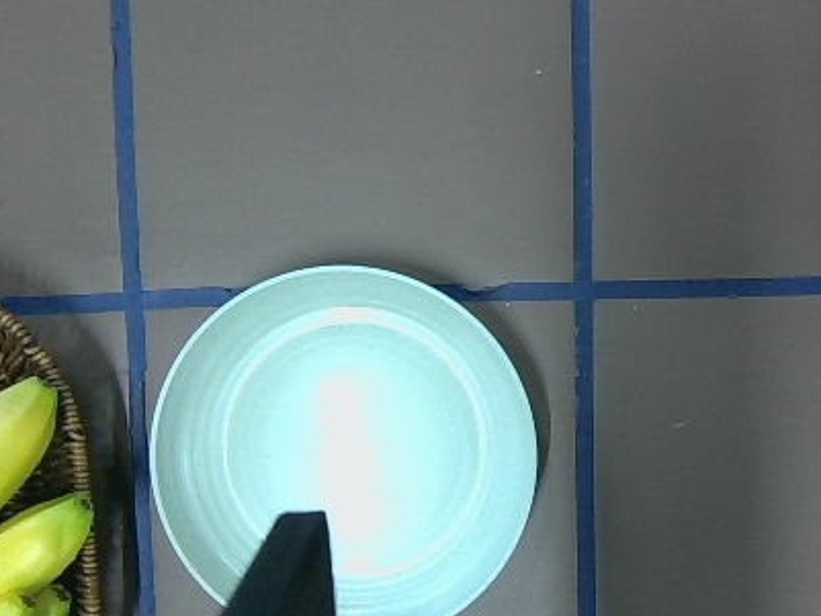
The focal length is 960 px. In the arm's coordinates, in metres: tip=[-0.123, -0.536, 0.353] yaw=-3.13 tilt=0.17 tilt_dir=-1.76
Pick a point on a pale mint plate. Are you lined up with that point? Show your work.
Pale mint plate: pixel (342, 389)
Where the gripper would land: (565, 344)
Gap right in the image ≈ -0.118 m
Gap up in the image ≈ -0.022 m
Image right, in the arm's axes = (cos(yaw), sin(yaw)) = (cos(-3.13), sin(-3.13)) = (-1.000, -0.012)
Image up, in the arm's axes = (-sin(yaw), cos(yaw)) = (0.012, -1.000)
Move = gap right · image right + gap up · image up = -0.118 · (-1.000, -0.012) + (-0.022) · (0.012, -1.000) = (0.118, 0.023) m
New position = tip + move = (-0.123, -0.536) + (0.118, 0.023) = (-0.005, -0.513) m
Length of the move = √(0.118² + 0.023²) = 0.120 m
Lined up (within 0.02 m)? 0.120 ≥ 0.02, so no
